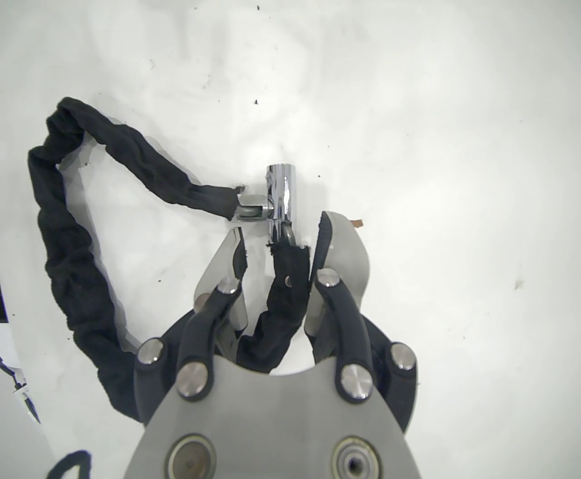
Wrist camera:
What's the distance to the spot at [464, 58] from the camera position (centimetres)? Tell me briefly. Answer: The estimated depth of the spot at [464, 58] from the camera is 13.7 cm.
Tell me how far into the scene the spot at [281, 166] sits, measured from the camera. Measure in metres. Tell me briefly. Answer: Seen from the camera, the spot at [281, 166] lies at a depth of 0.129 m.
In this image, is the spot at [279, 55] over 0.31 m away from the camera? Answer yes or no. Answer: no
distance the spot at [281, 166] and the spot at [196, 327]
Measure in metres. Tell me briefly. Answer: Taking depth into account, the spot at [281, 166] and the spot at [196, 327] are 0.095 m apart.
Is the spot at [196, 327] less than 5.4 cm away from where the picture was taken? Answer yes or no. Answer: no
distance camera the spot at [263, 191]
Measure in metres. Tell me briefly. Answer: The spot at [263, 191] appears at a camera distance of 0.148 m.
